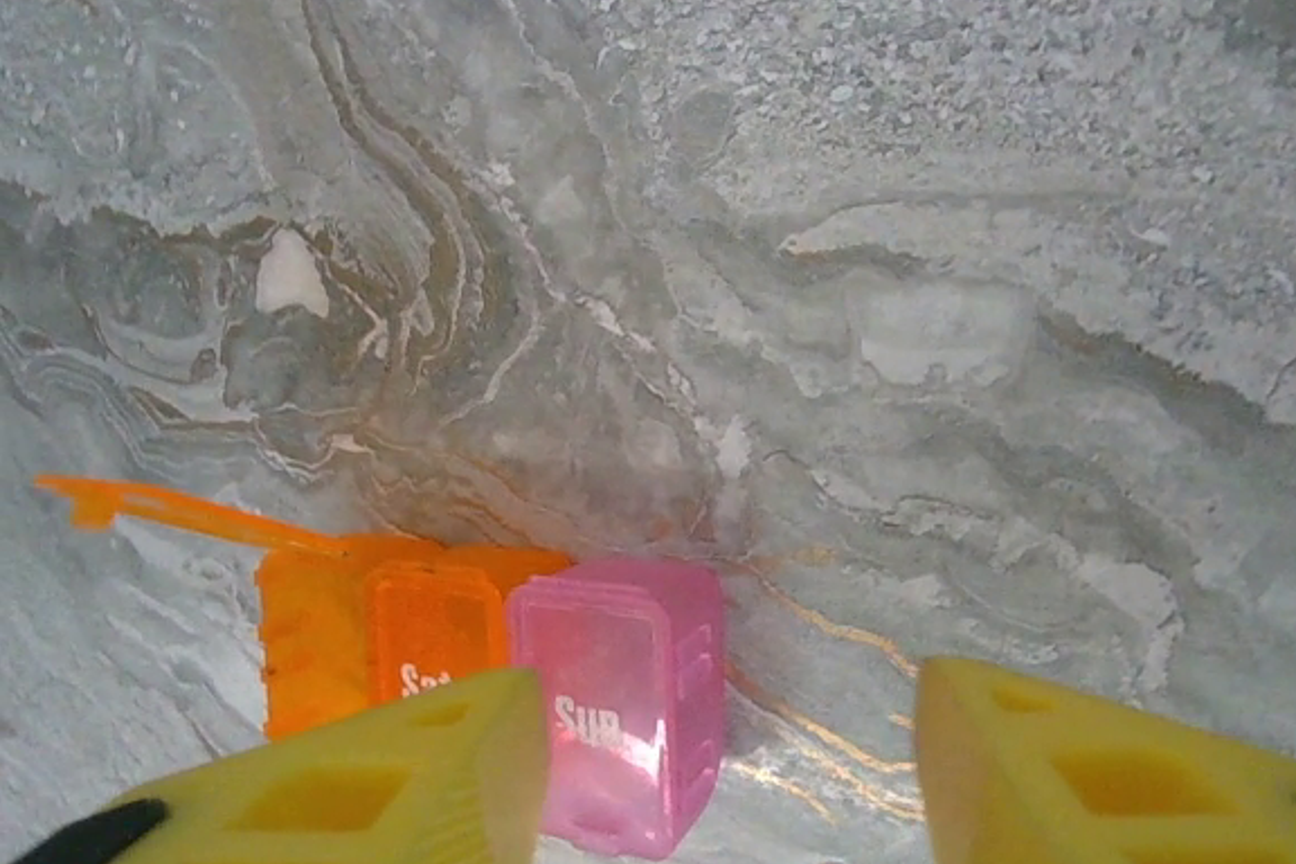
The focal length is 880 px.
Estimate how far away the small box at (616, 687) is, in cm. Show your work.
Actual span ≈ 4.2 cm
Edges: (616, 559), (616, 853)
Span in pixels = 853 - 559 = 294 px
Distance = focal length × actual span / span in pixels = 880 × 4.2 / 294 = 12.6 cm
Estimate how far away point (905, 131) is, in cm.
12.7
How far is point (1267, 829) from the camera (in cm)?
5.9
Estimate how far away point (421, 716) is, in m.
0.079
